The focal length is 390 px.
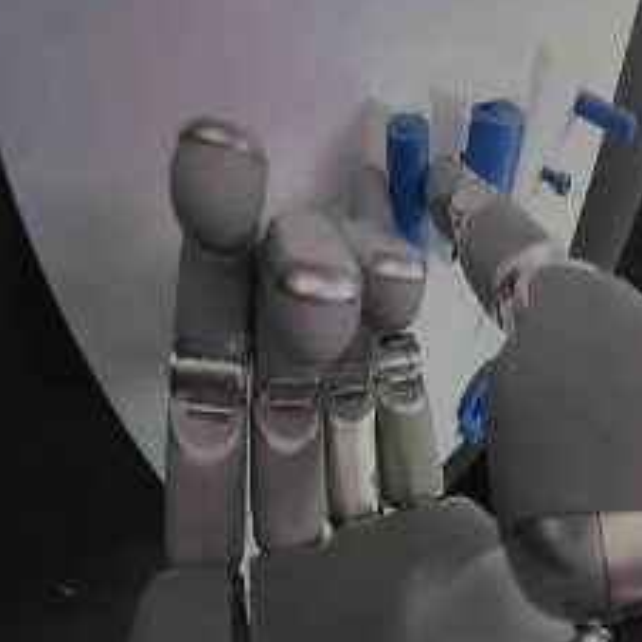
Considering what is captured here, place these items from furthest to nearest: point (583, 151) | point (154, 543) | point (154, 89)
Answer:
1. point (583, 151)
2. point (154, 543)
3. point (154, 89)

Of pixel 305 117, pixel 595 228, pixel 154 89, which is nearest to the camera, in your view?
pixel 154 89

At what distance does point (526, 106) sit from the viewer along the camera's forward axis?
0.181 metres

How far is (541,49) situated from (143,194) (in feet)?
0.658

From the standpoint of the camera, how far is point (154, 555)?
0.625 ft

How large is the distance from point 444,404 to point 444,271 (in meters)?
0.133

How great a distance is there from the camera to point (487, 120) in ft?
0.440

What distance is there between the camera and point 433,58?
0.135m

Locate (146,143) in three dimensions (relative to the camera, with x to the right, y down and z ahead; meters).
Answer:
(-0.052, -0.038, 0.102)

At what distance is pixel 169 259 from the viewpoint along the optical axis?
0.403ft

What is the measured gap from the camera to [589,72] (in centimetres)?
20.1

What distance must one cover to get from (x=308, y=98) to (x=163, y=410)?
10.8cm

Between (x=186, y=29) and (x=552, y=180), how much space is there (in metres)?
0.228

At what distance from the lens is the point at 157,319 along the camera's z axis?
0.130 meters

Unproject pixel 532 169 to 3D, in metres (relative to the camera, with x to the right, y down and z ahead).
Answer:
(0.136, -0.081, 0.215)

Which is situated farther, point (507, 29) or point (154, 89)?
point (507, 29)

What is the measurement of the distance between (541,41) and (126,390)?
237 millimetres

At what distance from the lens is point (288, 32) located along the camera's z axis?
0.346 feet

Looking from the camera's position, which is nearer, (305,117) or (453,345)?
(305,117)

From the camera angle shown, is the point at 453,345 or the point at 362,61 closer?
the point at 362,61

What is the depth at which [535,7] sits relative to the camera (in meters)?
0.146

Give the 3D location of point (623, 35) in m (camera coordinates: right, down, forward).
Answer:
(0.236, -0.192, 0.207)
